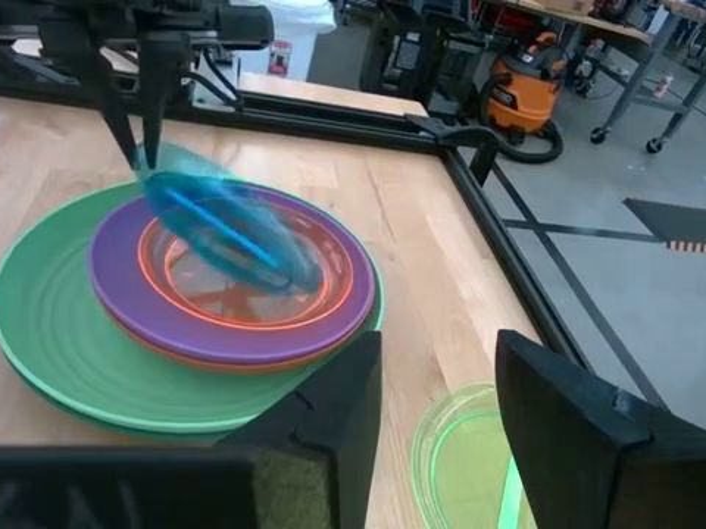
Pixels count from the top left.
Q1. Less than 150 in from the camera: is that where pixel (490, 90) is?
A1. Yep.

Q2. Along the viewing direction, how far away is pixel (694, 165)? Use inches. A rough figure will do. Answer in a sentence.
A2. From the viewpoint of this photo, pixel (694, 165) is 140 in away.

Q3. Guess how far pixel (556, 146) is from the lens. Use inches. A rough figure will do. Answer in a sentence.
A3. The camera sees pixel (556, 146) at a depth of 123 in.

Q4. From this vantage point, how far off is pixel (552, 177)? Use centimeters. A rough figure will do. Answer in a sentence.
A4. The depth of pixel (552, 177) is 281 cm.

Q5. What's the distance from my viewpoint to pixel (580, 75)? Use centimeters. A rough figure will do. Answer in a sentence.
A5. Along the camera's viewing axis, pixel (580, 75) is 408 cm out.

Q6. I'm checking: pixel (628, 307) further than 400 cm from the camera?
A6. Nope.

